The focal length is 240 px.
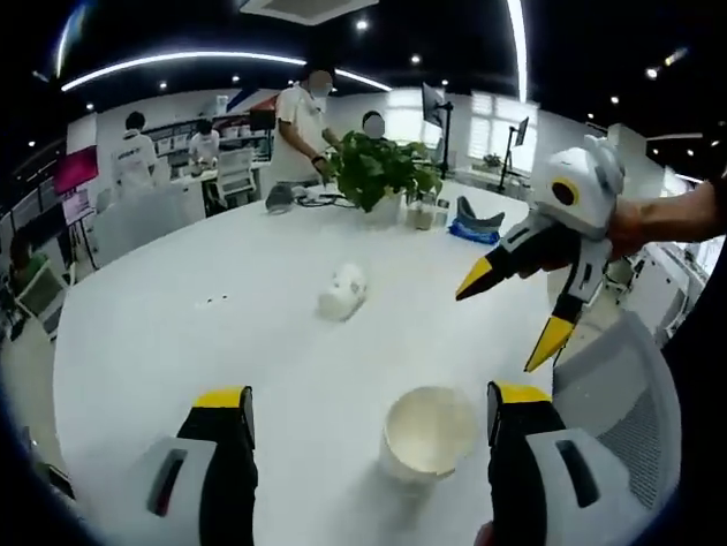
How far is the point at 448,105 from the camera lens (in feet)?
5.593

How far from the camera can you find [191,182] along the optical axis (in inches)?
78.90

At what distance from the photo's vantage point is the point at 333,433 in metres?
0.236

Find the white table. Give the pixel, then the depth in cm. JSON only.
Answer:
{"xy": [202, 343], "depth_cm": 32.7}

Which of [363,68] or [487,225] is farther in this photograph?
[363,68]

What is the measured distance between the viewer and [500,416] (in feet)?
0.230

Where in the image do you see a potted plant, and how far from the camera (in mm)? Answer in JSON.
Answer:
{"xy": [380, 171], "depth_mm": 657}

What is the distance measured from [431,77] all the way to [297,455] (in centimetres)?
602.4

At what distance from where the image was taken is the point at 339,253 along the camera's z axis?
611 millimetres

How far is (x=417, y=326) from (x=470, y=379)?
0.131 metres

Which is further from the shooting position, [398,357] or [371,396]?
[398,357]

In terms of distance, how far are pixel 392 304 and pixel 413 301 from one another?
4.3 cm

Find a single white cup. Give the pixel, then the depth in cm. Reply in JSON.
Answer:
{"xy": [342, 292], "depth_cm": 38.6}

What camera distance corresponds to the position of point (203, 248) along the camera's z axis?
62.4cm

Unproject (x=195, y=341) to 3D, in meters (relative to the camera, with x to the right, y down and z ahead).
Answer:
(-0.286, 0.115, 0.329)

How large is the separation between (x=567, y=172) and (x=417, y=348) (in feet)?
1.021

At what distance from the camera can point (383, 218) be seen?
815 millimetres

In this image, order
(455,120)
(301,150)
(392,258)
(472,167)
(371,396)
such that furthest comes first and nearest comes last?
(455,120), (472,167), (301,150), (392,258), (371,396)

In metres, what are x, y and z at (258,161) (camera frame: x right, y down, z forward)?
(-1.603, -1.686, 3.191)

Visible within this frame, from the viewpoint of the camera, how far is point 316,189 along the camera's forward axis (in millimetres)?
1228
